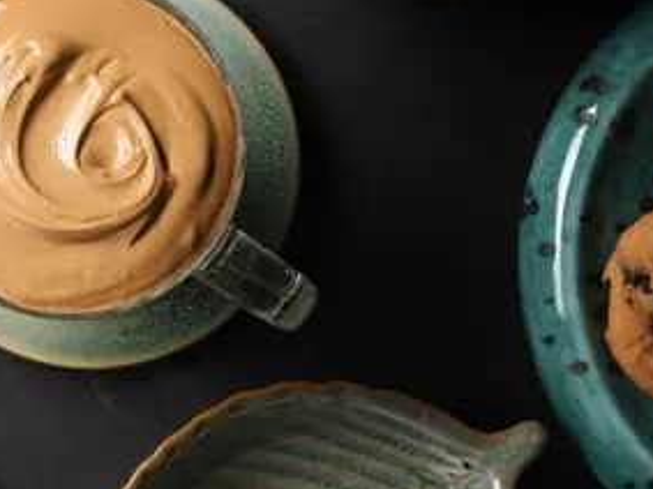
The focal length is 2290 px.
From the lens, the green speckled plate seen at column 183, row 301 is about 61.1cm away.
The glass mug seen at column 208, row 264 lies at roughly 56.4cm from the camera.
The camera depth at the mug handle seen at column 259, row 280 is 56.9cm.
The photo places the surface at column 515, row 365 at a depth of 63.5cm.
